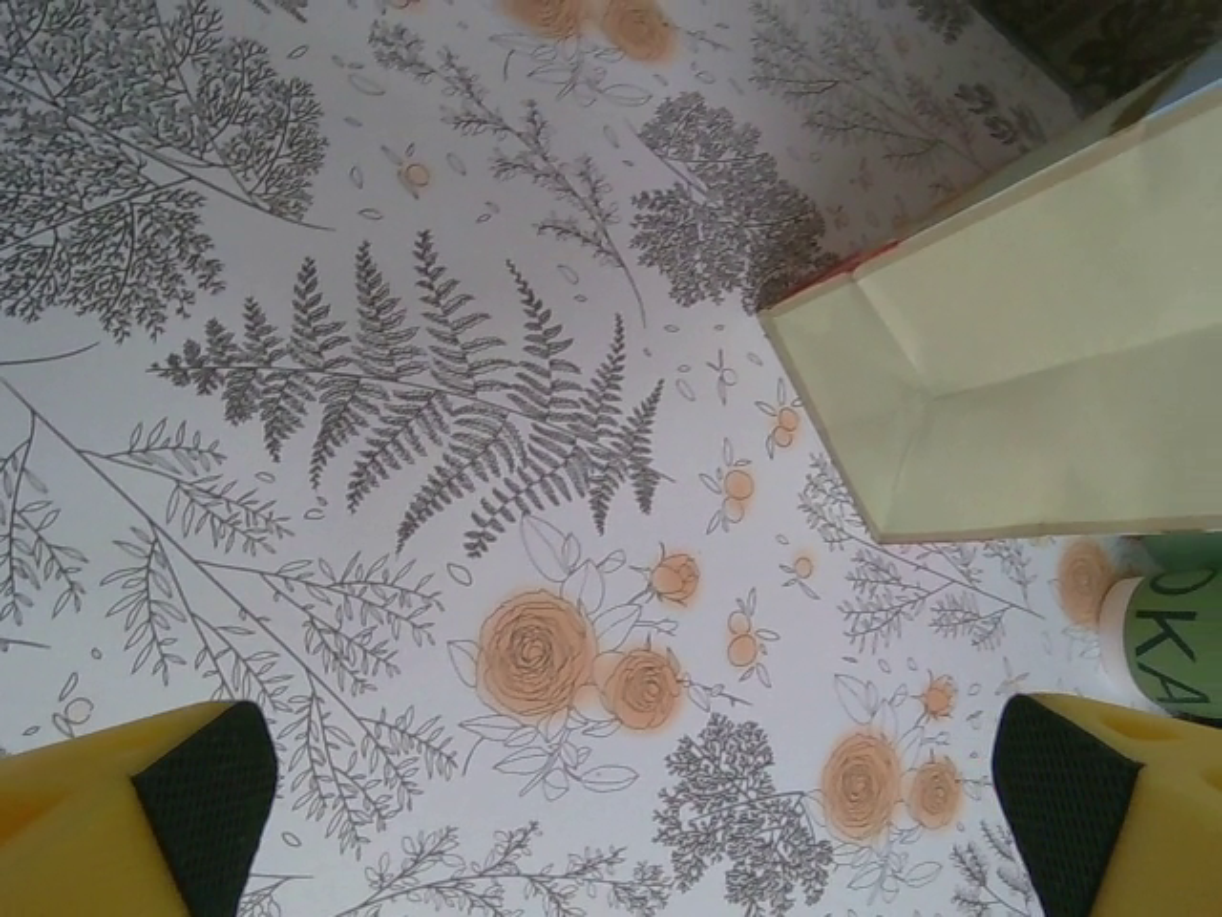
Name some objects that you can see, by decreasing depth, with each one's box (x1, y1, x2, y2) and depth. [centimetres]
green labelled container: [1100, 569, 1222, 718]; 33.8 cm
open cardboard box: [760, 50, 1222, 543]; 21.4 cm

